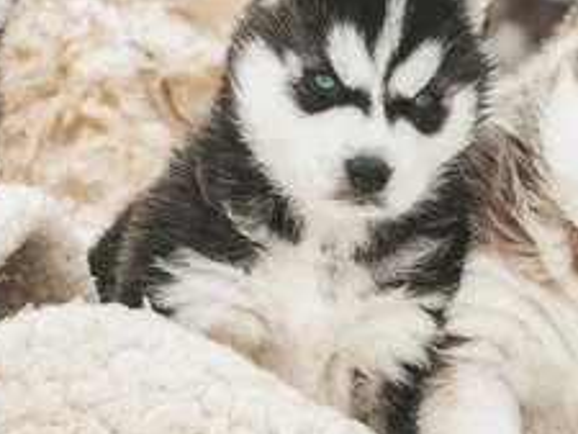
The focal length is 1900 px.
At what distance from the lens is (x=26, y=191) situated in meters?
2.57

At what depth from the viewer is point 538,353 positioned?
2738 millimetres

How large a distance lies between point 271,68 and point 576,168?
18.0 inches

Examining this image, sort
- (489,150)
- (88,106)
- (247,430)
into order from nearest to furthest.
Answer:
(247,430), (489,150), (88,106)

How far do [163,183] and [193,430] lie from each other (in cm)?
57

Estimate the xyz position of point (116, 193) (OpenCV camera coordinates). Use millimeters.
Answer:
(-338, -46, 3748)

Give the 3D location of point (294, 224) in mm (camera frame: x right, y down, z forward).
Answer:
(7, 11, 2688)

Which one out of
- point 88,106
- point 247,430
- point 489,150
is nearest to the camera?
point 247,430

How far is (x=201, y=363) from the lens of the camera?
95.9 inches

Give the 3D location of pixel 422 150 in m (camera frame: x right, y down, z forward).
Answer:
(0.18, -0.09, 2.61)

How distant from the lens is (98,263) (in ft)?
10.2

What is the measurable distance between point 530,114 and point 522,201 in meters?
0.13

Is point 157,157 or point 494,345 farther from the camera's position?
point 157,157

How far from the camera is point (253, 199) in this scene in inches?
106

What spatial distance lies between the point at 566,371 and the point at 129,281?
25.5 inches

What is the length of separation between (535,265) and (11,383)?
83 cm

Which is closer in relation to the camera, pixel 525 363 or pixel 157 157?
pixel 525 363

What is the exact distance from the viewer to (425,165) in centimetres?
262

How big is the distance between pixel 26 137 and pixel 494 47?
115cm

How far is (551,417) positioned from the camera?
2808mm

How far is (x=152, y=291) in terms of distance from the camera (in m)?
2.70

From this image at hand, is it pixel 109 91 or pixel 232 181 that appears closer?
pixel 232 181

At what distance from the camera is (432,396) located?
8.84ft
